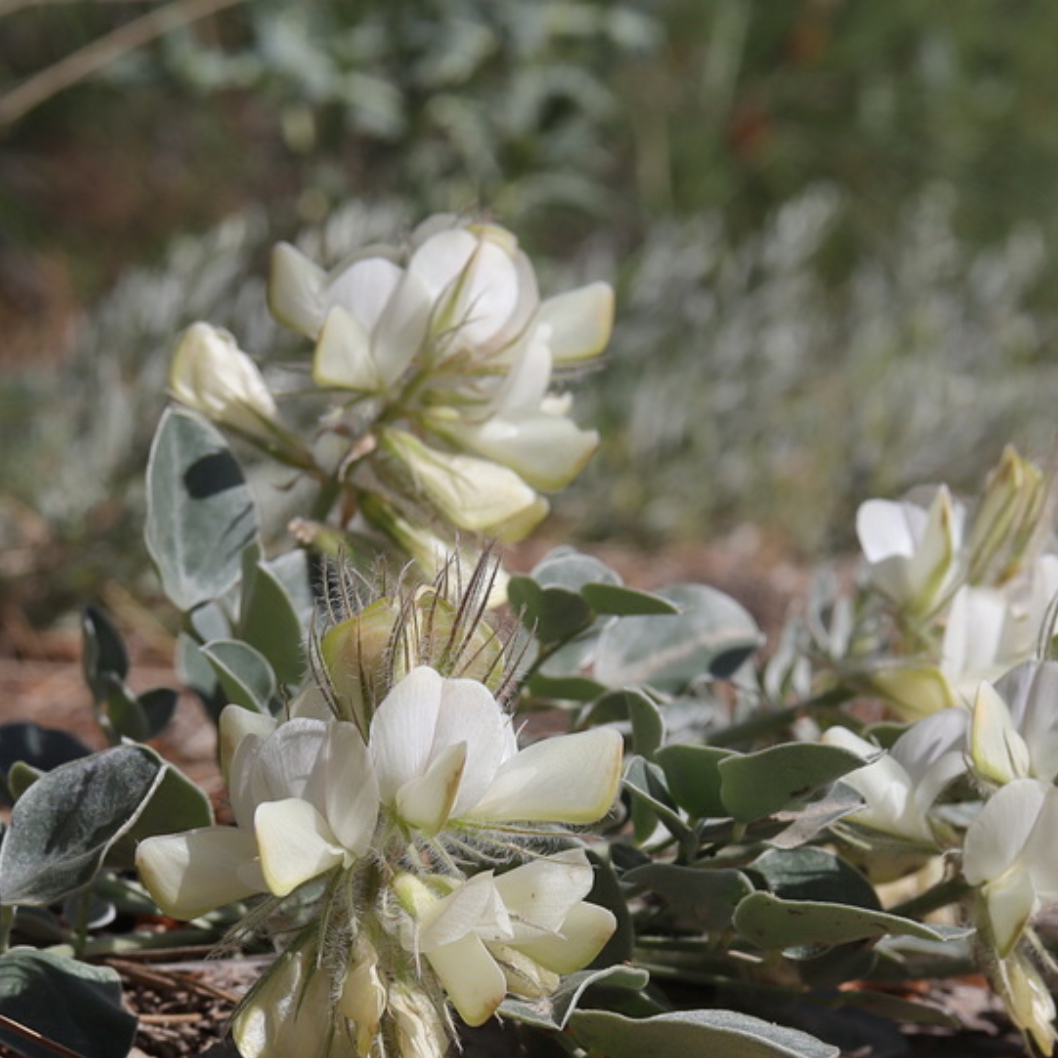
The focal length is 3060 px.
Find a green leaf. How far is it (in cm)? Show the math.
Location: (695, 1035)
Endpoints: (568, 1027), (839, 1049)
Size in pixels = sqrt((839 - 568)**2 + (1049 - 1027)**2) = 272 px
Actual size ~ 2.5 cm
Distance from the camera = focal length * actual size / size in pixels = 3060 * 2.5 / 272 = 28.1 cm
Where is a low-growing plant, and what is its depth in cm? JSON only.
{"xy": [689, 761], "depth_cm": 31.0}
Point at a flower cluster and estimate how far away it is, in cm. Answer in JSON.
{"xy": [396, 853], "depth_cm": 27.6}
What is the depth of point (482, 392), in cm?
31.6
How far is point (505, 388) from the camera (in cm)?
31.6
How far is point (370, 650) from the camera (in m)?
0.279
